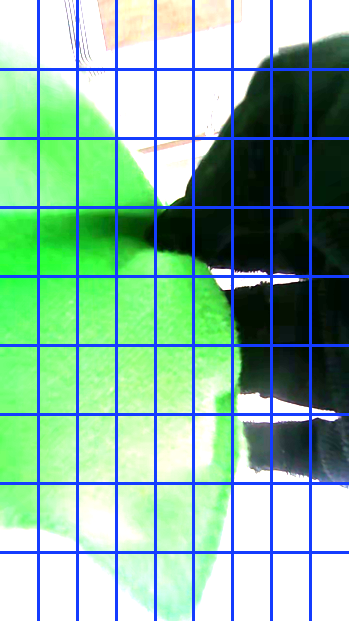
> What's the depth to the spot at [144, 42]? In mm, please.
around 448 millimetres
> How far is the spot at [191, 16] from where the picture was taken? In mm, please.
around 442 millimetres
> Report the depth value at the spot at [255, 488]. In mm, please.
around 497 millimetres
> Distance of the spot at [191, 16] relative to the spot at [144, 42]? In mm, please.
around 91 millimetres
